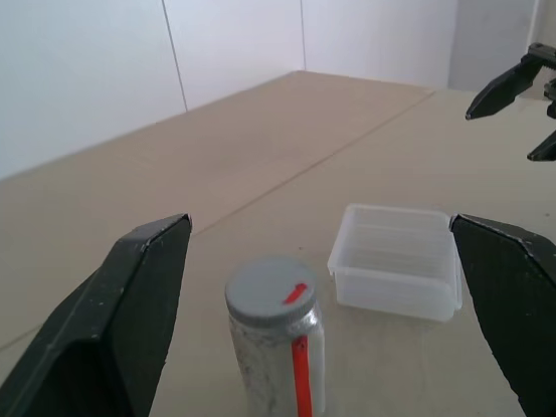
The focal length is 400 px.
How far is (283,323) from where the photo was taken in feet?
0.676

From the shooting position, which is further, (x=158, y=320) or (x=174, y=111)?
(x=174, y=111)

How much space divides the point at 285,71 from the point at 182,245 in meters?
0.981

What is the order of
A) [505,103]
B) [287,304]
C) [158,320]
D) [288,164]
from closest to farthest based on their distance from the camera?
[158,320] → [287,304] → [505,103] → [288,164]

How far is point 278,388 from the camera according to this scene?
227 millimetres

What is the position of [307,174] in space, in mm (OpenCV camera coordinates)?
(41, -48, 555)

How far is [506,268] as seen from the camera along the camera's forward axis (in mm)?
79

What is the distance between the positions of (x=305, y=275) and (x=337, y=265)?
0.406 feet

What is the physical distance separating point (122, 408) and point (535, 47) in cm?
37.8

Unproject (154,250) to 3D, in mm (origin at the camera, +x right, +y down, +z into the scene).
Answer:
(-24, 8, 77)

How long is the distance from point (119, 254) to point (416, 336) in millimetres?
281

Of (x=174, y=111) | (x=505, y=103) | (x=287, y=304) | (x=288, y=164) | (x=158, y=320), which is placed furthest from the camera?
(x=174, y=111)

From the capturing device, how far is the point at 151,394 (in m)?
0.075

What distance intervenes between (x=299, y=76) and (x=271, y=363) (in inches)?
36.44

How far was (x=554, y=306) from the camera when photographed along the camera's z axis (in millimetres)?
66

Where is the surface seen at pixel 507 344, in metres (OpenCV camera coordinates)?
(0.046, 0.027, 0.078)

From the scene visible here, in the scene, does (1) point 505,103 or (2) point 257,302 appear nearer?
(2) point 257,302

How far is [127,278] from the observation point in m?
0.067

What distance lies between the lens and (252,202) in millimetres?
507

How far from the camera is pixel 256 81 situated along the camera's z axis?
955mm

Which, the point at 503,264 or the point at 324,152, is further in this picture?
the point at 324,152

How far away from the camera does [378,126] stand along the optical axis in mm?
680
